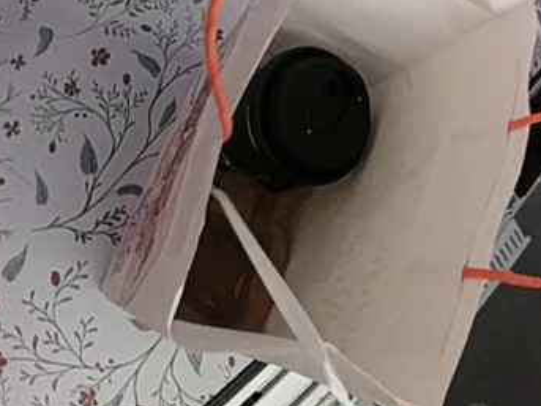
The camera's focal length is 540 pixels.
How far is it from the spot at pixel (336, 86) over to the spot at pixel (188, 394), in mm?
~266 millimetres
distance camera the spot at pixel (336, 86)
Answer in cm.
~33.5 centimetres
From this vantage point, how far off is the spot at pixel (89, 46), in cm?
~41.4 centimetres
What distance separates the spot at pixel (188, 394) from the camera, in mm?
~415 millimetres
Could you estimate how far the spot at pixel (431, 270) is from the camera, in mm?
~240 millimetres
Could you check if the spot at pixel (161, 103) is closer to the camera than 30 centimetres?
No
